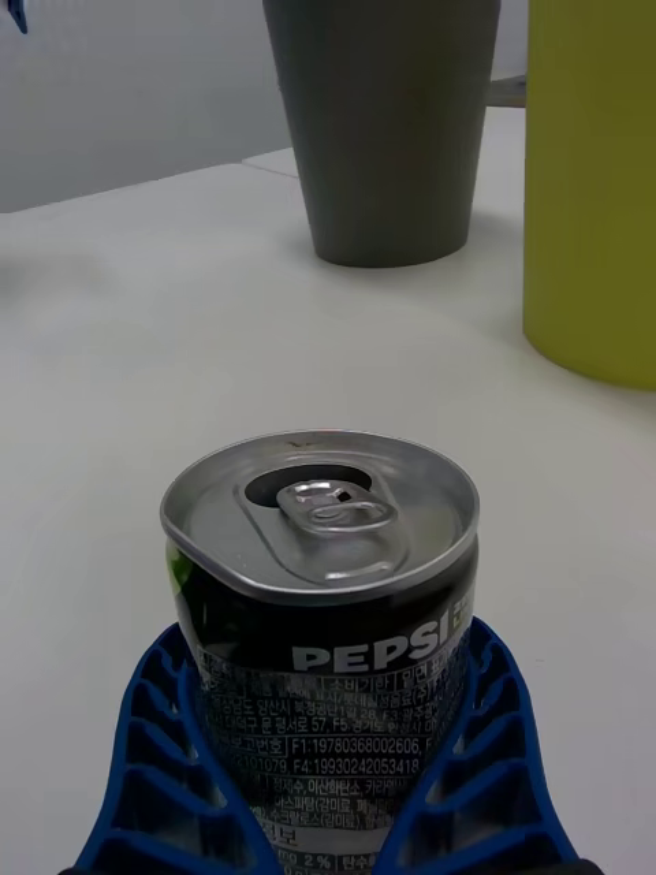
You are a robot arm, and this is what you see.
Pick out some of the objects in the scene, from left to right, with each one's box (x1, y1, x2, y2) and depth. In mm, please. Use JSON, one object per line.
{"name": "gray cup", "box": [264, 0, 500, 268], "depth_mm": 405}
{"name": "yellow cup", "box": [525, 0, 656, 390], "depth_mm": 273}

